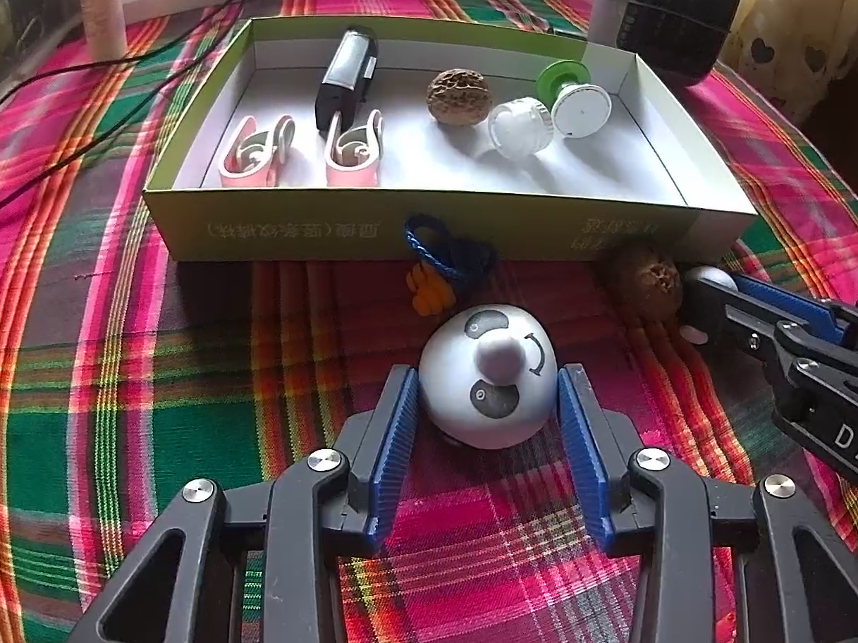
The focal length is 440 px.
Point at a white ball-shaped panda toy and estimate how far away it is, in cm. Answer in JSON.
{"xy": [488, 367], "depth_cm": 11.1}
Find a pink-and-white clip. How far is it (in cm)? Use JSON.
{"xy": [253, 161], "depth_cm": 14.6}
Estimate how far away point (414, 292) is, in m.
0.14
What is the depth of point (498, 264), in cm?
16.0
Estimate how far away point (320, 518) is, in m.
0.06
